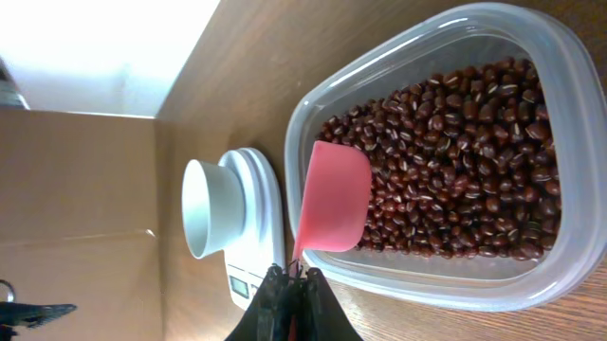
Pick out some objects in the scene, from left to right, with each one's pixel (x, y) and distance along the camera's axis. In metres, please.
- white cup: [212, 205], 0.331 m
- white kitchen scale: [248, 257], 0.389 m
- clear plastic container: [457, 38], 0.125 m

